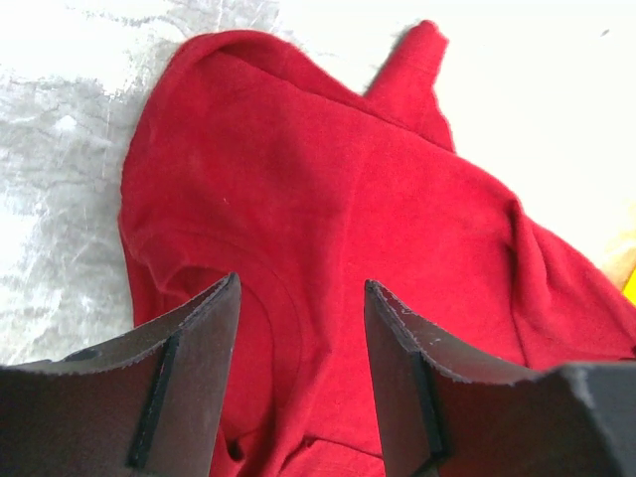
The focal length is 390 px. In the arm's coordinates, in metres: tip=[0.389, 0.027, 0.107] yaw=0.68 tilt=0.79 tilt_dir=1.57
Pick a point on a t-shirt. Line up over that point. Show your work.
T-shirt: pixel (281, 178)
Spot straight below the gripper: (225, 233)
Error right in the picture ≈ 0.032 m
Error up in the picture ≈ 0.030 m
Picture right, in the arm's axes = (cos(yaw), sin(yaw)) = (cos(0.68), sin(0.68)) = (0.778, 0.629)
Picture up, in the arm's axes = (-sin(yaw), cos(yaw)) = (-0.629, 0.778)
Move = error right × picture right + error up × picture up = 0.032 × (0.778, 0.629) + 0.030 × (-0.629, 0.778) = (0.006, 0.043) m
Goal = tip + move = (0.389, 0.027) + (0.006, 0.043) = (0.395, 0.070) m
Distance to move = √(0.006² + 0.043²) = 0.043 m
Lined up to begin with (within 0.02 m)? 0.043 ≥ 0.02, so no
